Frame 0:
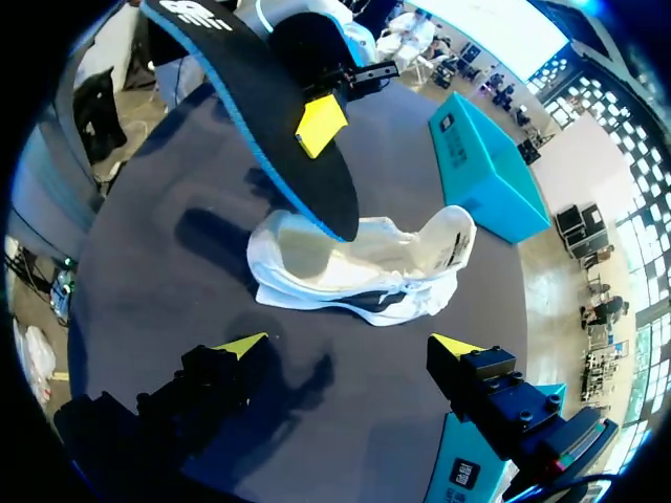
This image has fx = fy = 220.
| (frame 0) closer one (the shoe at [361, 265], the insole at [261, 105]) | insole |
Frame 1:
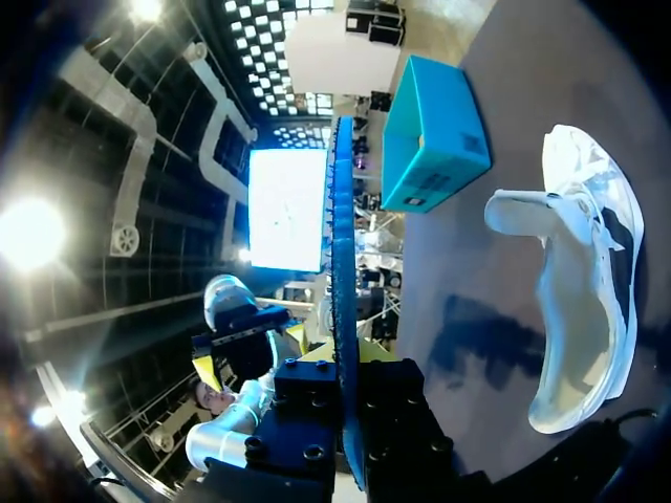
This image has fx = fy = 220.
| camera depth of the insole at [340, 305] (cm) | 5.7 |
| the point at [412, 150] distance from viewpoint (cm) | 69.8 |
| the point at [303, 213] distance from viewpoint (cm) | 172.7 |
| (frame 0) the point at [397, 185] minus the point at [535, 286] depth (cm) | -161.0 |
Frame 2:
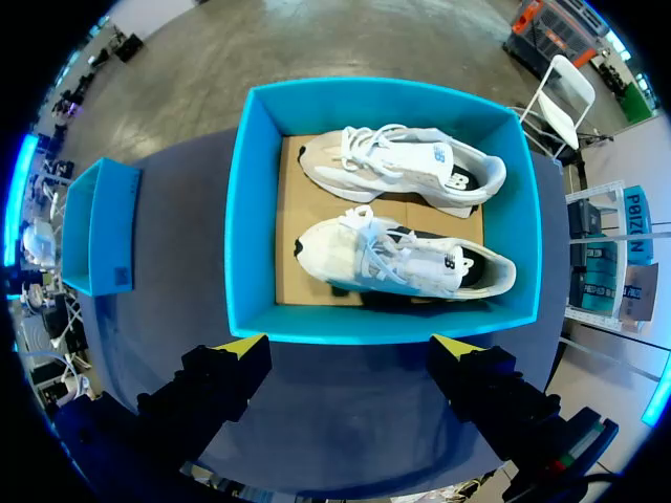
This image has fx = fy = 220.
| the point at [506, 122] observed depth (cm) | 22.3 |
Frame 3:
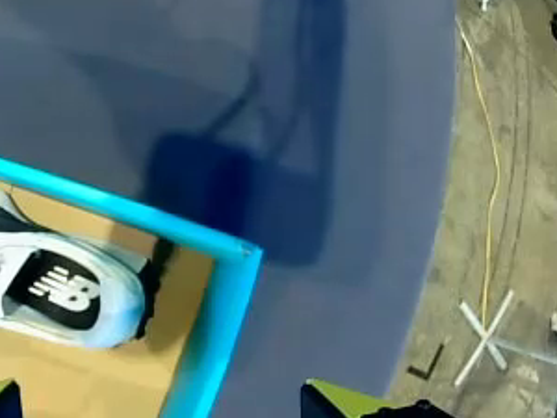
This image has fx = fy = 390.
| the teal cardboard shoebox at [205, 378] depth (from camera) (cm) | 23.5 |
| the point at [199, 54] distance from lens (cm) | 38.3 |
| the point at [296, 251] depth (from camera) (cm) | 39.2 |
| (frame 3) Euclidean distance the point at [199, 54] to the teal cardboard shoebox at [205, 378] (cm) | 31.1 |
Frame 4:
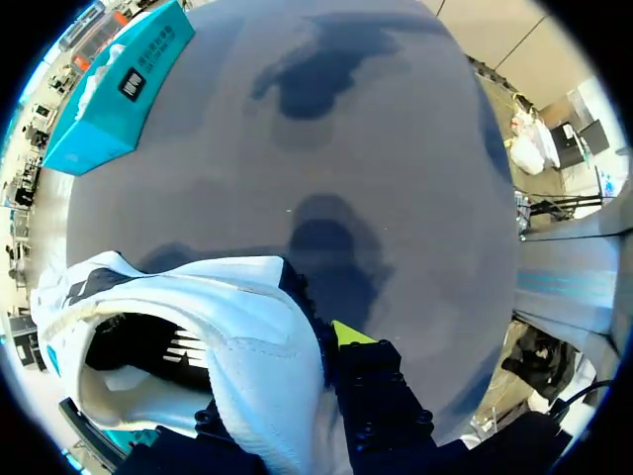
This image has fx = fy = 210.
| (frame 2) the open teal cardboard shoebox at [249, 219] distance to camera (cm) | 24.2 |
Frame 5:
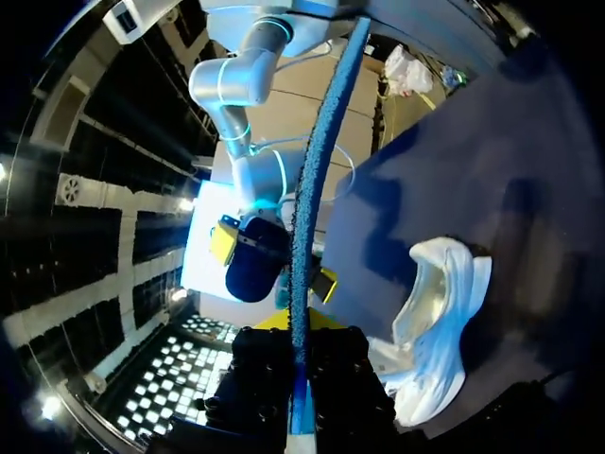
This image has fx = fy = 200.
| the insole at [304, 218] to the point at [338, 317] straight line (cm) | 68.0 |
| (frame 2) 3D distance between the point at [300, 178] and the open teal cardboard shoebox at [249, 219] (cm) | 12.9 |
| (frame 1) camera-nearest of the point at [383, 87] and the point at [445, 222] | point at [445, 222] |
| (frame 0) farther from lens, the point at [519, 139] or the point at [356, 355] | point at [519, 139] |
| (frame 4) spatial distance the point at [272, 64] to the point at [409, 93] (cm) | 21.3 |
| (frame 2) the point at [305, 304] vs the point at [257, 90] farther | point at [305, 304] |
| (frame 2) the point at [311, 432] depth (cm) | 34.5 |
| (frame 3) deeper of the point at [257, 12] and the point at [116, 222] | point at [257, 12] |
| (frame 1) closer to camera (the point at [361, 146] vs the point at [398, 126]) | point at [398, 126] |
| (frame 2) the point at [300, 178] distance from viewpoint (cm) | 33.3 |
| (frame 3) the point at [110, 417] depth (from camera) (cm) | 32.1 |
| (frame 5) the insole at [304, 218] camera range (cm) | 6.7 |
